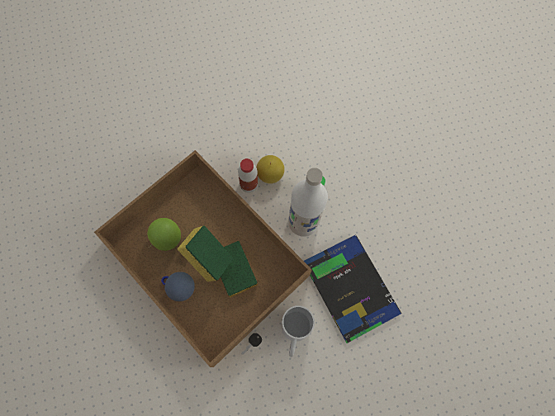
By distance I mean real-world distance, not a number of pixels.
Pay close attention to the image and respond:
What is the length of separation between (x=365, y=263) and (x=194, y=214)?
0.43 m

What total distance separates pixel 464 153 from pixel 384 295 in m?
0.44

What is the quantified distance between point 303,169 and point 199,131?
290mm

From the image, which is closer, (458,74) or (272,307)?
(272,307)

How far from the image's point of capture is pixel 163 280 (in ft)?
3.74

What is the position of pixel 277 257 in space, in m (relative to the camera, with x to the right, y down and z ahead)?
(-0.001, 0.118, 1.165)

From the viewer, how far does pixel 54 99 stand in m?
1.29

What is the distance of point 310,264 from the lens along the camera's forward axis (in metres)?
1.15

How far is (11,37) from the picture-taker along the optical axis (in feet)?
4.43

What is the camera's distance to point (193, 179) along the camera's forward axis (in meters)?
1.22

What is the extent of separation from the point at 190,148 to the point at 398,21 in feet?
2.29

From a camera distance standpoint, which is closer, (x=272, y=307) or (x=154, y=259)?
(x=272, y=307)

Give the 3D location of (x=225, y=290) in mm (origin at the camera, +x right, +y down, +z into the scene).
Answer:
(-121, 194, 1137)

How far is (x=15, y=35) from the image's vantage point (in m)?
1.35

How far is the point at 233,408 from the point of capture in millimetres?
1059

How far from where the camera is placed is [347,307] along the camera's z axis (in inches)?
44.15

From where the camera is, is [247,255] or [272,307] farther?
[247,255]
